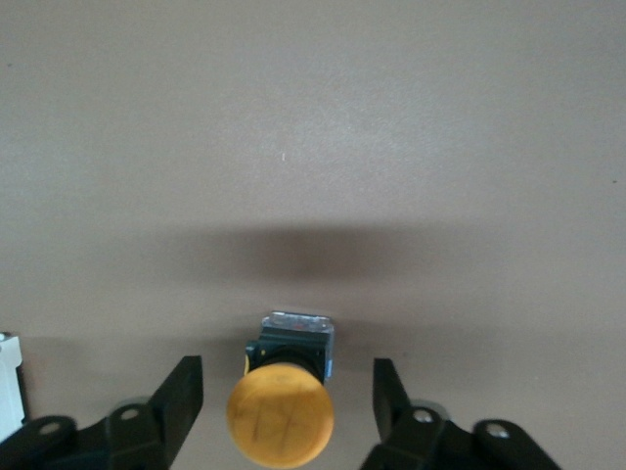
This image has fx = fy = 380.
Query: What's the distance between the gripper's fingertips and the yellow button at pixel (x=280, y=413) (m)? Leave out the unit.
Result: 0.031
